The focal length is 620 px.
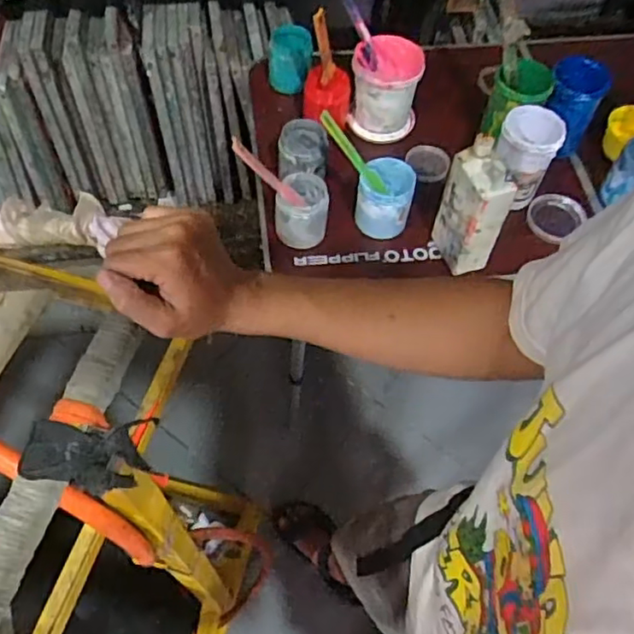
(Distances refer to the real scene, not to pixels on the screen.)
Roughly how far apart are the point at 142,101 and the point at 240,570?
1.109 meters

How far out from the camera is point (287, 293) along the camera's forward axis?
504mm

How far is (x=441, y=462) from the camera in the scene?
157.8 centimetres

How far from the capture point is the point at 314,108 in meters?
1.140

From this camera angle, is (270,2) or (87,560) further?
(270,2)

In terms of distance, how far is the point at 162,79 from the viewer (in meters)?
1.407

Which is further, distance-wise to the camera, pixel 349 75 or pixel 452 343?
pixel 349 75

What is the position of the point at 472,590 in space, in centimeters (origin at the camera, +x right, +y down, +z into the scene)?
(10.8, 19.0, 43.1)

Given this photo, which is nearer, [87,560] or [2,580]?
[2,580]

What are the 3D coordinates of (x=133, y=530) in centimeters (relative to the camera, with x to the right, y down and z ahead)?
(-15.2, 17.7, 51.4)

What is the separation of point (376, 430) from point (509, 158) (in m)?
0.796

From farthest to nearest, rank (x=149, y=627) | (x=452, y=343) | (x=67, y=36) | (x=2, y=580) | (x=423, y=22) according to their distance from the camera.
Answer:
1. (x=423, y=22)
2. (x=67, y=36)
3. (x=149, y=627)
4. (x=452, y=343)
5. (x=2, y=580)

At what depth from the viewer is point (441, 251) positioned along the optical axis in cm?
103.4

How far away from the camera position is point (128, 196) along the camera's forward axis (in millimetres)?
1841

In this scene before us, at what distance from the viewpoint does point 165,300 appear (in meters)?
0.459

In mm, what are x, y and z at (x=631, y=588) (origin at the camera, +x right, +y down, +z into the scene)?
(115, 99, 226)

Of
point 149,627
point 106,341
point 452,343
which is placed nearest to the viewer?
point 106,341

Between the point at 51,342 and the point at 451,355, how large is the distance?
53.50 inches

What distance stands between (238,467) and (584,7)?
5.796 ft

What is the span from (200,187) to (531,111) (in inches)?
41.68

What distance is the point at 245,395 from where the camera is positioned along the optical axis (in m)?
1.523

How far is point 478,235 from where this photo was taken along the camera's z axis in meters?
0.936

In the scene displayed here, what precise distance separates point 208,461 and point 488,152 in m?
1.001
